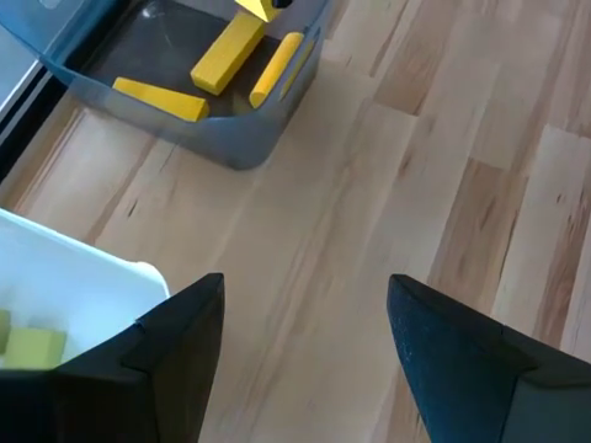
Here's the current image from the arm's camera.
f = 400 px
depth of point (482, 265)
I'd estimate 26.8 cm.
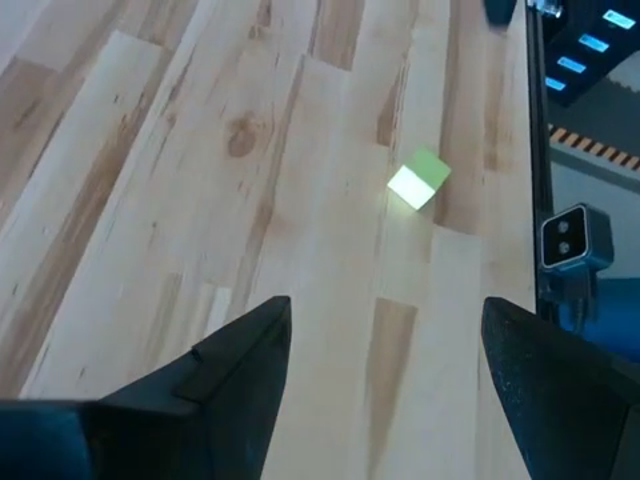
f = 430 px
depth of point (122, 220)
I'd estimate 27.0 cm.
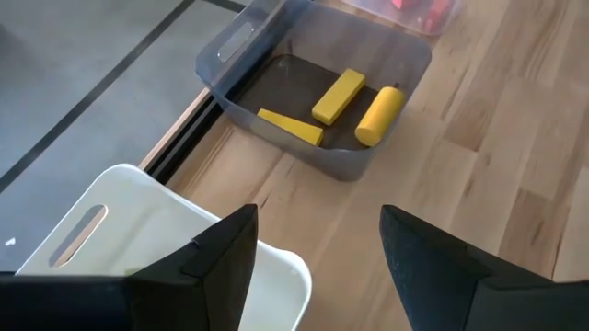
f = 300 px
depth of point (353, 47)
I'd estimate 32.0 cm.
